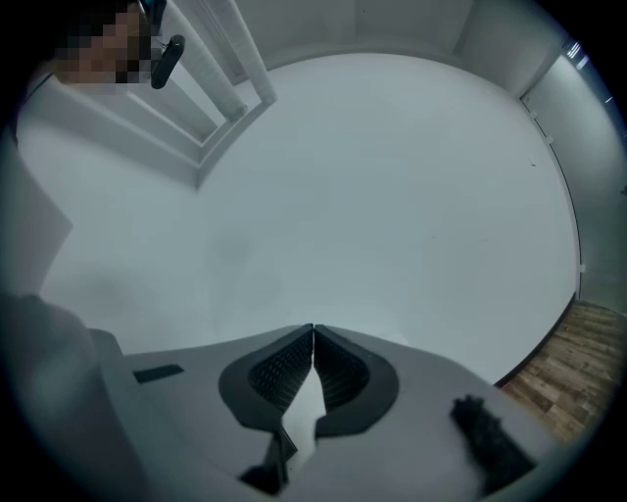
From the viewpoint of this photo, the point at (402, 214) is 49.1 cm away.
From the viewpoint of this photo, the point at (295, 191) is 56.4 cm away.
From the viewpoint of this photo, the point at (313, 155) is 56.1 cm away.
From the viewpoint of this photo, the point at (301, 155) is 57.0 cm away.
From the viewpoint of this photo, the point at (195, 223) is 63.8 cm away.
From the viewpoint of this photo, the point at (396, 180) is 50.0 cm away.
